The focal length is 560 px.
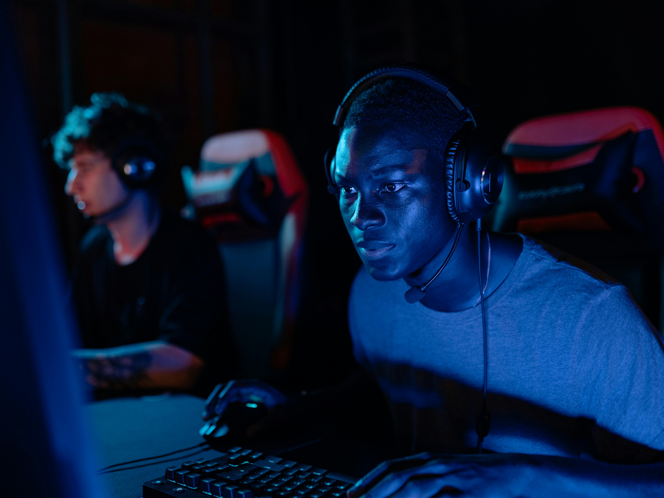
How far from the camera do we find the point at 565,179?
3.49 ft

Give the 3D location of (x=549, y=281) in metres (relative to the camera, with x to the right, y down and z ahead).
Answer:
(0.30, 0.04, 0.78)

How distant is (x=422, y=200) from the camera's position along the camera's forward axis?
28.5 inches

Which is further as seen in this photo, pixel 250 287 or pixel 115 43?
pixel 115 43

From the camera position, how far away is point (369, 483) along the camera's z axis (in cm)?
52

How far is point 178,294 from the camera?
1.49 meters

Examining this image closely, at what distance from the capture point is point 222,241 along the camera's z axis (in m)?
1.75

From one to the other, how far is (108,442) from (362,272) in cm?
50

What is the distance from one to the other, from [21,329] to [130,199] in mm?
579

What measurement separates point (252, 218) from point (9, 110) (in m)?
0.92

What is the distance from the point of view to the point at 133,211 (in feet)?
5.33

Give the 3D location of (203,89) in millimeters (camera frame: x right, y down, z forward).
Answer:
(-703, -871, 3059)

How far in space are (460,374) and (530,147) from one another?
1.81 feet

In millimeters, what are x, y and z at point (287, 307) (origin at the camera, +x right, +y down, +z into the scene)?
(-126, 165, 1573)

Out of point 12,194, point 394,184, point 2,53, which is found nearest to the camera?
point 394,184

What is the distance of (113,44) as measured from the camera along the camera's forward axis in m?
2.81

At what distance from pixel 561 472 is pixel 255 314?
1210 millimetres

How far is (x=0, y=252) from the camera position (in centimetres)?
136

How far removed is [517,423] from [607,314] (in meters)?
0.20

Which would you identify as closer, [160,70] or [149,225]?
[149,225]

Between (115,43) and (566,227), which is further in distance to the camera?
(115,43)

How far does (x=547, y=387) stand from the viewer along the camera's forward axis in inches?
29.8

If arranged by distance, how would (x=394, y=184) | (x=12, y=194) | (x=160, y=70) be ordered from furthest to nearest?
(x=160, y=70) → (x=12, y=194) → (x=394, y=184)
